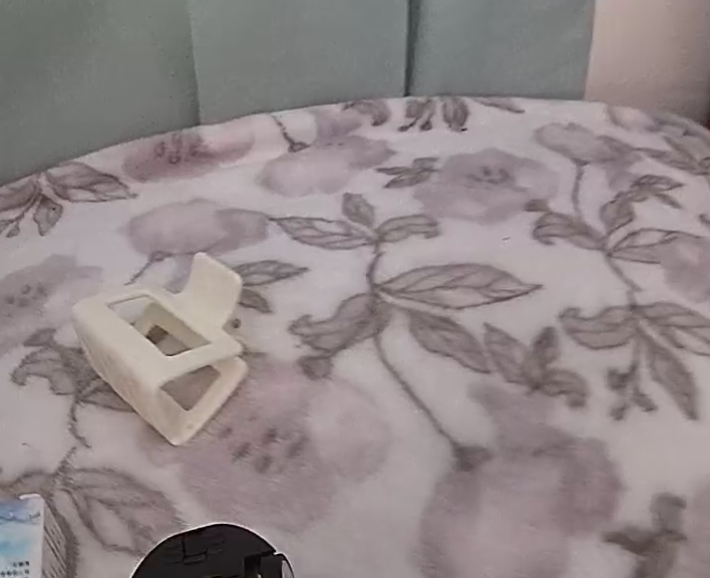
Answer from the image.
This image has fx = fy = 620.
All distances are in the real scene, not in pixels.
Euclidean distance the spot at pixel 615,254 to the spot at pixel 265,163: 6.5 inches
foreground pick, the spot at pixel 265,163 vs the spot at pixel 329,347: The spot at pixel 329,347
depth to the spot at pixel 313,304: 8.6 inches
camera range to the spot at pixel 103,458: 6.7 inches
